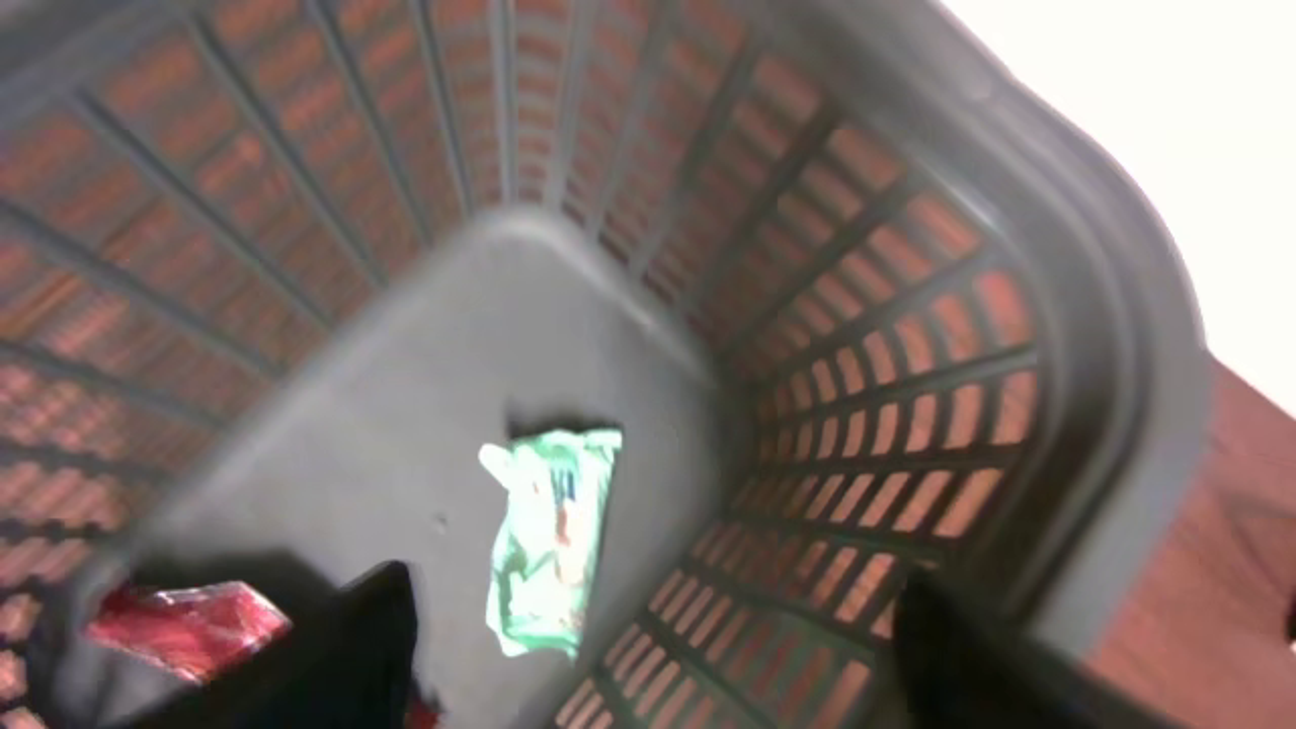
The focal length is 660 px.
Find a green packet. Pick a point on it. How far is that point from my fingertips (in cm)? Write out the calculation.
Where the fingertips would meet: at (646, 598), depth ≈ 9.5 cm
Green packet: at (551, 466), depth ≈ 34.3 cm
Ahead = object depth − fingertip depth = 34.3 − 9.5 = 24.8 cm
Right of the fingertips ≈ -5.2 cm
Down from the fingertips ≈ 1.9 cm
Straight-line distance = √(ahead² + right² + down²) = √(24.8² + (-5.2)² + 1.9²) = 25.4 cm
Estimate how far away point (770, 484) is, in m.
0.351
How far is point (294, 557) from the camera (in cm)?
35.0
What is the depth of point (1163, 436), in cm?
16.9
